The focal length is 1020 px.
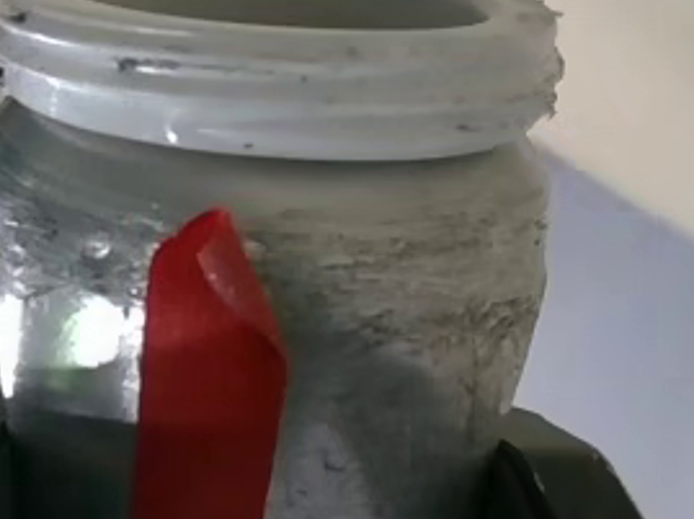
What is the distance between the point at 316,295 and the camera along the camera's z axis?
0.066 m

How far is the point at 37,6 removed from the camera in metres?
0.069

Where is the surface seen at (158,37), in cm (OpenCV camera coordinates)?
(-1.2, -1.4, 6.4)

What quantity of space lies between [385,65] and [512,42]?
1.0cm

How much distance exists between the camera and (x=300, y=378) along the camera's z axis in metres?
0.067

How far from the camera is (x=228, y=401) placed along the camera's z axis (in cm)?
6.7

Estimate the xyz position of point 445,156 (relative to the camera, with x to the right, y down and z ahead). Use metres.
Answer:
(0.006, -0.007, 0.071)

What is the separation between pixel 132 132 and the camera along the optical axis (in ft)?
0.219

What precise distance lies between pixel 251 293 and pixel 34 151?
2.0 cm

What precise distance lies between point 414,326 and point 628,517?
0.072ft

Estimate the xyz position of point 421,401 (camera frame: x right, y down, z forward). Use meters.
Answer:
(0.005, 0.010, 0.072)

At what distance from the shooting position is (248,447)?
0.068 metres

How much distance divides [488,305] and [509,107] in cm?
1.4

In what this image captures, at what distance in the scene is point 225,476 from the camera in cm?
6.8

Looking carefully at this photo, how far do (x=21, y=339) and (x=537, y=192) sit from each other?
0.040 metres

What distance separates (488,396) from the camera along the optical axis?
7.7 cm

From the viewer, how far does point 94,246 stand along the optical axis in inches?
2.64

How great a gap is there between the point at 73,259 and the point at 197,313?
0.034ft
